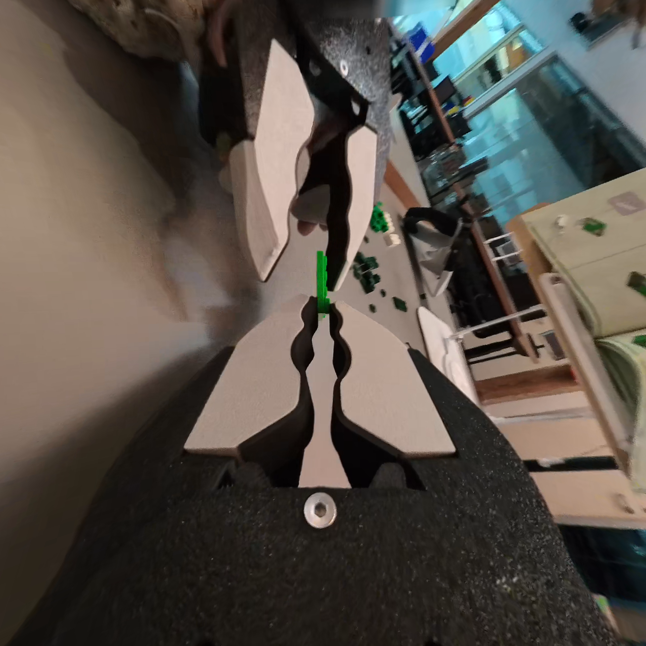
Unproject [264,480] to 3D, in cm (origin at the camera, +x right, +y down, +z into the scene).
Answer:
(-1.3, 3.5, 6.1)

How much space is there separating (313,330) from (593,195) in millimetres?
457

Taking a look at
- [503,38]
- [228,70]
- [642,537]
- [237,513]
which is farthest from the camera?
[503,38]

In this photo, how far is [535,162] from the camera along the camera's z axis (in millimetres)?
3981

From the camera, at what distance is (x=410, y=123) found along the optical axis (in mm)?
3253

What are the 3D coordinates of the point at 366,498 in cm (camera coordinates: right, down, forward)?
(0.8, 3.3, 5.1)

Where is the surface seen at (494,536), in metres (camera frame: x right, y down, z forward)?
(0.029, 0.037, 0.047)

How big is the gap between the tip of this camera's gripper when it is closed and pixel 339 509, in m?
0.10

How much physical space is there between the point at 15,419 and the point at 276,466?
0.266ft

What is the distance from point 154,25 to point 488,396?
258.2 cm

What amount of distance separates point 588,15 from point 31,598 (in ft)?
22.82

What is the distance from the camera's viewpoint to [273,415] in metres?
0.07

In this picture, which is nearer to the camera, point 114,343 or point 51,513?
point 51,513

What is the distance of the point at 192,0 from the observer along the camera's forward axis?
0.400 feet

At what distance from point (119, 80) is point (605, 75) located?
591.7 centimetres

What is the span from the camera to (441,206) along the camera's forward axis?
15.159 ft

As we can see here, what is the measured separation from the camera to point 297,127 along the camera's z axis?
11.7 cm

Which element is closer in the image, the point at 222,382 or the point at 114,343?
the point at 222,382

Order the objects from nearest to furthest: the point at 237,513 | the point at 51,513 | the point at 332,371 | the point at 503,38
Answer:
the point at 237,513, the point at 51,513, the point at 332,371, the point at 503,38

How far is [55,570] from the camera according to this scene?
0.08 meters

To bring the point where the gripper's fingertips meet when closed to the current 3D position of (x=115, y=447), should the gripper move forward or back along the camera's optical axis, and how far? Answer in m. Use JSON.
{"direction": "back", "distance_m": 0.047}

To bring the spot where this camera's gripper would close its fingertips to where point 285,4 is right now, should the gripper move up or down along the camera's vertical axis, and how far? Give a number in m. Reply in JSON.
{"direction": "up", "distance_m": 0.115}

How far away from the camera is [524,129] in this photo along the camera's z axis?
419.7cm

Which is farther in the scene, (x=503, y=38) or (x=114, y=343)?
(x=503, y=38)

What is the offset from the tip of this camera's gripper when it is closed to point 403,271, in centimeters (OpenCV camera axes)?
(12.9, -7.4, 29.4)

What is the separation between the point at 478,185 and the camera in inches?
178.70

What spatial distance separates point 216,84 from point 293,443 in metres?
0.15
